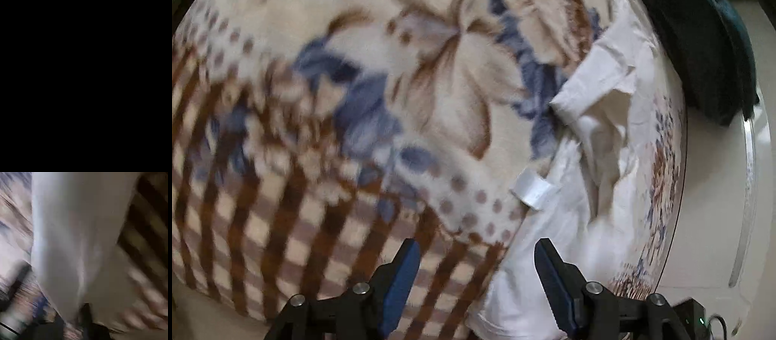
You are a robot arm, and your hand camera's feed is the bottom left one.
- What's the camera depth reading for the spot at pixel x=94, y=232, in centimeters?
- 9.5 cm.
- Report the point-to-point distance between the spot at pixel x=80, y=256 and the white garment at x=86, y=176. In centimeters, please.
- 4.1 cm.
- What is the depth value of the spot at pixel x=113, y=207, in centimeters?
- 9.0 cm.
